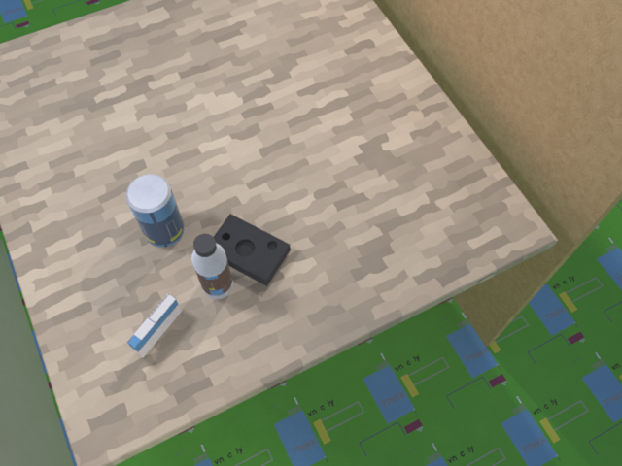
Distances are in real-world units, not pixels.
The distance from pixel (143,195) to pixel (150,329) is 19.4 cm.
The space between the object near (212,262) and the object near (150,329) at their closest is 4.3 cm.
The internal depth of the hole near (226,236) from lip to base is 2.0 cm.
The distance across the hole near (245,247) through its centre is 3.1 cm.
